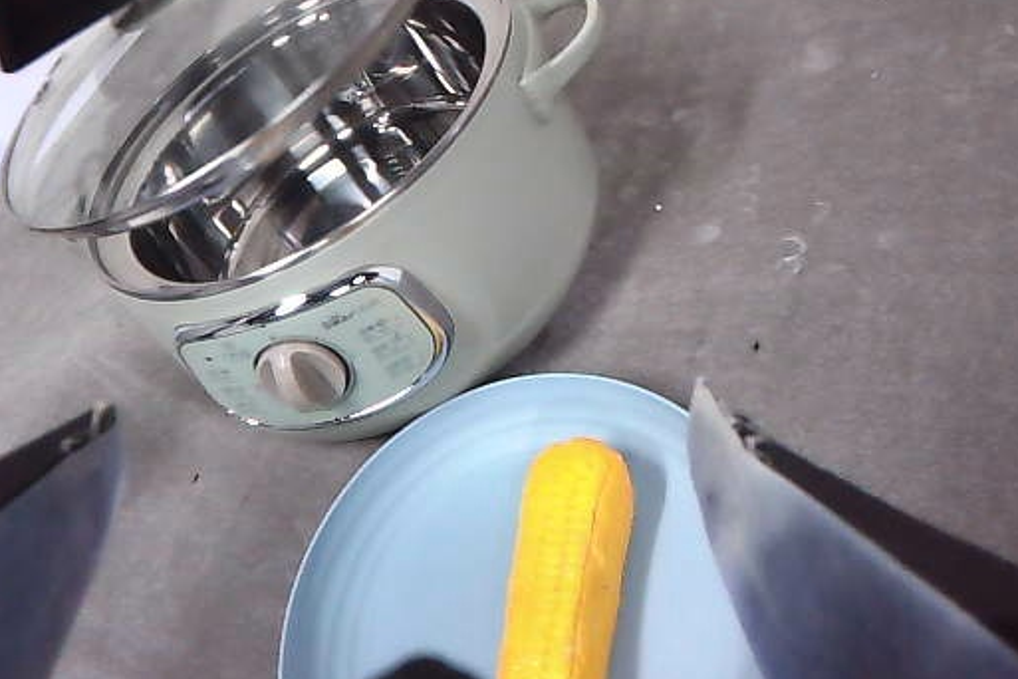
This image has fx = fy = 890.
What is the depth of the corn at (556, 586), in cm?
32.3
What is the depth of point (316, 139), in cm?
53.8
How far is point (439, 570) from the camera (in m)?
0.38
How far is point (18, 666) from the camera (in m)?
0.10
